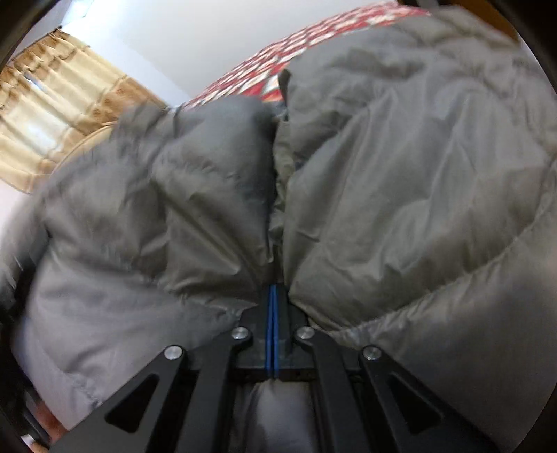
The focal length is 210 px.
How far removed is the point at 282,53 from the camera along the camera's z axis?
42.2cm

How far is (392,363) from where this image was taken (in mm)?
54

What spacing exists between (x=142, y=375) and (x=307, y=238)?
8.8 cm

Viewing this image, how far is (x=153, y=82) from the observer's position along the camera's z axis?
148.8 centimetres

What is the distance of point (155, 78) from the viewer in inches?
59.61

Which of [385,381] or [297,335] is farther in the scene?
[297,335]

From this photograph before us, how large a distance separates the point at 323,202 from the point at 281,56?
53.3 cm

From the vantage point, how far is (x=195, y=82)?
1.762 meters

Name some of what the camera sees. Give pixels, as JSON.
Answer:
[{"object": "jacket", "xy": [400, 174]}]

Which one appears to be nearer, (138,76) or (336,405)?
(336,405)

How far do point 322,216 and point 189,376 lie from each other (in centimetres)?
8.4

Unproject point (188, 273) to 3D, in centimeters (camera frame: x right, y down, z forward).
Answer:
(-4.3, 1.8, 10.1)

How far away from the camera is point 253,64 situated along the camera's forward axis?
568 mm

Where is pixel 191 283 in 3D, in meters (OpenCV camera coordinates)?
(-0.041, 0.023, 0.100)

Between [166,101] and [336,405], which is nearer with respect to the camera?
[336,405]

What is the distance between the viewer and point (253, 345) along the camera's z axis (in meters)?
0.072

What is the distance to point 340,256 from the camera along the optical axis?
84 millimetres

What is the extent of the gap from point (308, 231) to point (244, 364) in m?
0.062
